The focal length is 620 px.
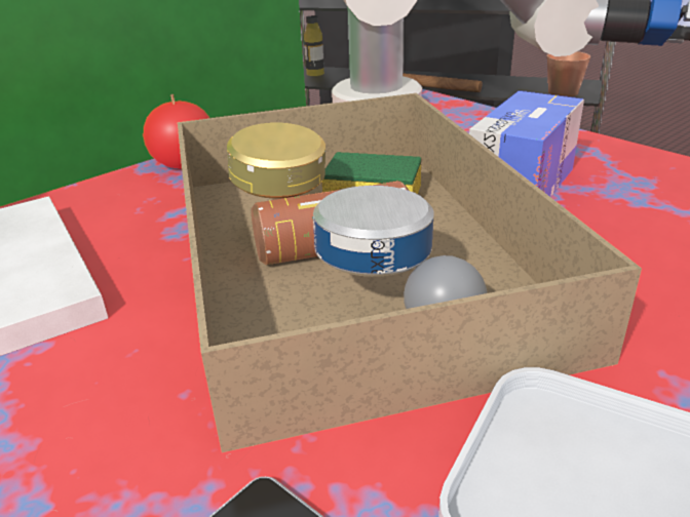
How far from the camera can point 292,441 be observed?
365mm

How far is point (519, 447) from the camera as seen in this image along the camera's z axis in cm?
35.1

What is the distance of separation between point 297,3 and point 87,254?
0.726 metres

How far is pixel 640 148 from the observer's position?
2.360 ft

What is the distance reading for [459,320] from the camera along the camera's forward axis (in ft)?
1.166

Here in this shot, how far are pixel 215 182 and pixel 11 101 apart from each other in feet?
1.295

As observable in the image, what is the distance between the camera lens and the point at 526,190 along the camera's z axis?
0.481 m

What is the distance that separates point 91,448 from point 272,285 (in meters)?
0.187

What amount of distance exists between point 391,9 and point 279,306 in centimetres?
45.2

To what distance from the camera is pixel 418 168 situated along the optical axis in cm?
61.5

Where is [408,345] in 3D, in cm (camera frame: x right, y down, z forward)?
(3.6, 5.0, 35.5)

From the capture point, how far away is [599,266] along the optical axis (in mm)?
406

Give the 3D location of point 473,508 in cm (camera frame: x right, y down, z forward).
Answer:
(6.6, 12.8, 31.9)

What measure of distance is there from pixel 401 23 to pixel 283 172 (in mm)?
393

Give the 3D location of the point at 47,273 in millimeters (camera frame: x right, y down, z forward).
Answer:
(-237, 12, 491)

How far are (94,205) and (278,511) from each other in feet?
1.456

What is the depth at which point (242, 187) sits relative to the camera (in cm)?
52.2

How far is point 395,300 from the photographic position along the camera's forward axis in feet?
1.566
